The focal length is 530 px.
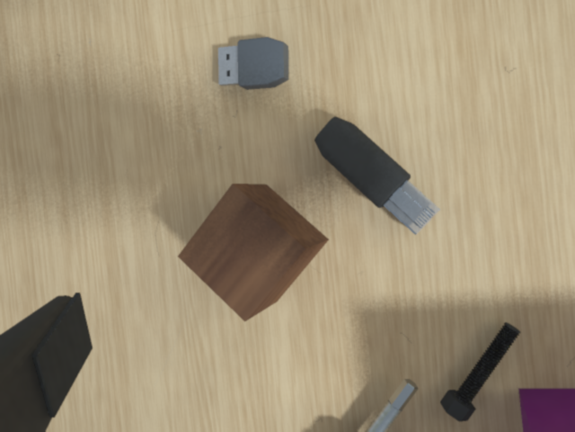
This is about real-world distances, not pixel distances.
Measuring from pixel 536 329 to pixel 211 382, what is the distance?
0.125 m

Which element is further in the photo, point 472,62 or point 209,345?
point 209,345

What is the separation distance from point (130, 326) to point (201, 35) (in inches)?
4.94

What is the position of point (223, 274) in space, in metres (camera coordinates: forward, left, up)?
(0.176, 0.022, -0.019)

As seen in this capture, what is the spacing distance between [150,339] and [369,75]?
14.0 centimetres

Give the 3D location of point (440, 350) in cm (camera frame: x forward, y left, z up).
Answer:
(18.7, -5.5, -4.8)

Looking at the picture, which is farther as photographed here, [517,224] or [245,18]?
[245,18]

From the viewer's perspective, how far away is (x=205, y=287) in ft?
0.706

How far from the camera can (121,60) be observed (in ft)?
0.729

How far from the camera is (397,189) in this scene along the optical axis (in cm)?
17.7

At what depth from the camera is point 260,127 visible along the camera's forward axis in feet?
0.671

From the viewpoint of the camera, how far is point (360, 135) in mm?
179

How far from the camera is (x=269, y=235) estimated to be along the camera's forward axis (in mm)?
171

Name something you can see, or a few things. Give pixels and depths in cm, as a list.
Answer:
- plug [375,173]: 17.7 cm
- bolt [479,375]: 17.7 cm
- block [252,247]: 17.3 cm

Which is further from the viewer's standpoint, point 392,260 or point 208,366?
point 208,366

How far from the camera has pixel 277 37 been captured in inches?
7.90

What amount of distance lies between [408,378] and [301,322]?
0.145 ft

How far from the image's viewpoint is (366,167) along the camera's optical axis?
178mm
